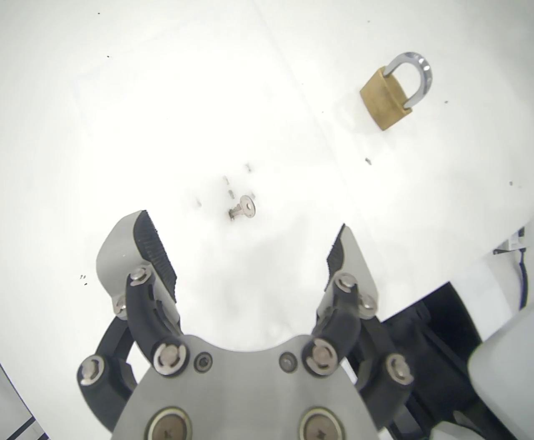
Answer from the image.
Bucketing x into two bins where bin 0 is the left half, which does the silver shackle fall in, column 1 or column 0?
column 1
To set a cup down right next to the brass padlock, which side of the image should it go on, left or right?
right
To get the brass padlock more centred, should the arm rotate the camera a bit left?
no
